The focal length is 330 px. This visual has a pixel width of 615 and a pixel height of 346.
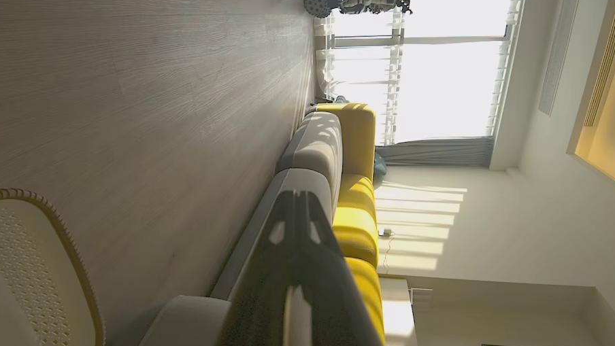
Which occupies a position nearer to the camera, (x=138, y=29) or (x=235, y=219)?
(x=138, y=29)

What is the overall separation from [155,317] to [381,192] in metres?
3.063

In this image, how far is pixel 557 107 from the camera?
11.126 feet

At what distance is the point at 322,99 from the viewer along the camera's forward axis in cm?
381.9

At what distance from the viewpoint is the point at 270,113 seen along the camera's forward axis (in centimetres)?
190.7

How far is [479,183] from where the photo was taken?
3.785 meters

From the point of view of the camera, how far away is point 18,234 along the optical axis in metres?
0.374

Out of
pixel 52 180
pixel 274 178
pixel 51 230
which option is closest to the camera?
pixel 51 230

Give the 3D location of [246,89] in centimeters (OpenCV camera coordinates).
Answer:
(-27.6, -37.7, 148.0)

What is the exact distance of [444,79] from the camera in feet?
12.438

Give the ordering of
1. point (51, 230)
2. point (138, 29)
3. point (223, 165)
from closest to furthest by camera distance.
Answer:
point (51, 230), point (138, 29), point (223, 165)

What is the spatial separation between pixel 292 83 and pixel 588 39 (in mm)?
2781

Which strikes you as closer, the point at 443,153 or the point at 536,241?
the point at 536,241

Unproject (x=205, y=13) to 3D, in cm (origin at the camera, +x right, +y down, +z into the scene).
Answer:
(-33.4, -52.2, 106.0)

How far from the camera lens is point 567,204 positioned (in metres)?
3.220

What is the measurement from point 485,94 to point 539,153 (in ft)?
2.963

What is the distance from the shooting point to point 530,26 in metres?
3.419

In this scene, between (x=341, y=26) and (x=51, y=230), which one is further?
(x=341, y=26)

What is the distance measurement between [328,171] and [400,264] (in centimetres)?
105.1

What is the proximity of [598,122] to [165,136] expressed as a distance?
3.800 meters

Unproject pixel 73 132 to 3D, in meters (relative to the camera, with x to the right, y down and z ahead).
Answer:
(-0.415, -0.071, 0.576)

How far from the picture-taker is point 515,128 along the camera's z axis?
3900mm

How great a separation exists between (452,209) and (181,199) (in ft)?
9.671
